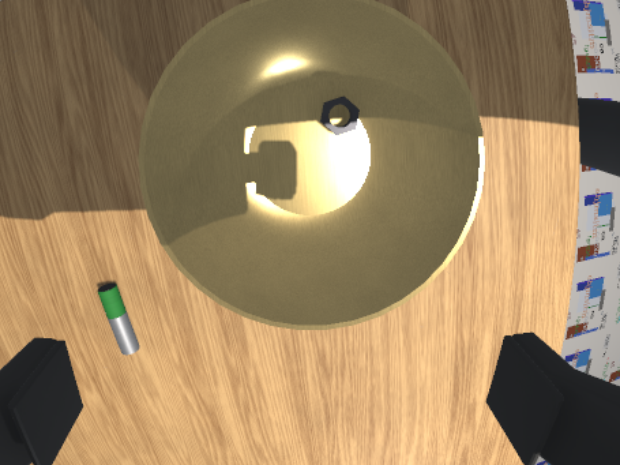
How far away from the viewer does the battery seen at (119, 318) sit in mm? Return JSON.
Answer: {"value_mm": 260}
How far away from the viewer does the bowl seen at (303, 184) sit in mm? Return JSON.
Answer: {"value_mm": 250}
How far away from the viewer does the nut seen at (348, 124) sit in mm? Return JSON.
Answer: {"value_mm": 231}
